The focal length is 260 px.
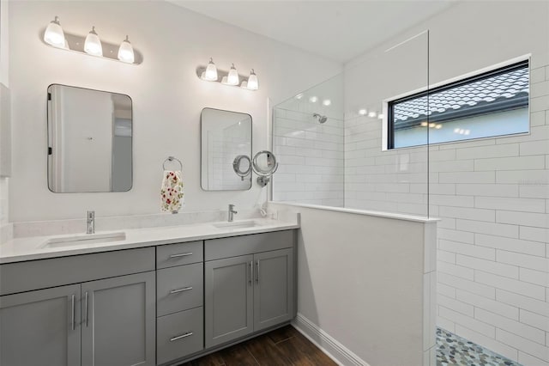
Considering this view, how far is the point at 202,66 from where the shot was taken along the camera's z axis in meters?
2.27

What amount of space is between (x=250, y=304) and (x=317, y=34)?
2546mm

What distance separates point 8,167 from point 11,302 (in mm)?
826

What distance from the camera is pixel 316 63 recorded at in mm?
2949

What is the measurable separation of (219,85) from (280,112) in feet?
2.18

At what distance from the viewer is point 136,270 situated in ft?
4.97

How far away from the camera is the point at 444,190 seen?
210 cm

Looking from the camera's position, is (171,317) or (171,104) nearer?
(171,317)

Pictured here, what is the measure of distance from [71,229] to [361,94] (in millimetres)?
2438

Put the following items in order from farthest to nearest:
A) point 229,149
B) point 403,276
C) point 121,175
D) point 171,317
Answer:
point 229,149
point 121,175
point 171,317
point 403,276

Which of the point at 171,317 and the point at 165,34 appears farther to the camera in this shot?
the point at 165,34

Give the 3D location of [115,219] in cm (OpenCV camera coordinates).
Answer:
(-118, 27, 189)

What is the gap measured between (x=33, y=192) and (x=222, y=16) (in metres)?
2.00

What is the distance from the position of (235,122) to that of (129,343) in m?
1.84

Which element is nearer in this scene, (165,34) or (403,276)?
(403,276)

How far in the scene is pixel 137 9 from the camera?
6.55 feet

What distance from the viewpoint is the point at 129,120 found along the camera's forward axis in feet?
6.39

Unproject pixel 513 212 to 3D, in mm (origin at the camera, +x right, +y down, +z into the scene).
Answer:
(1634, 202, 1752)

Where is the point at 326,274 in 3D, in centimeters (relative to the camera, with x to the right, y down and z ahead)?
(38, 67, 187)

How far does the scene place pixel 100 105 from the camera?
1.85 m

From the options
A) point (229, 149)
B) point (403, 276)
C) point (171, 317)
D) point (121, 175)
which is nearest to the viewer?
point (403, 276)

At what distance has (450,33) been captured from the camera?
2.11 metres

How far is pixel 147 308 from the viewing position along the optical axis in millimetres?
1544
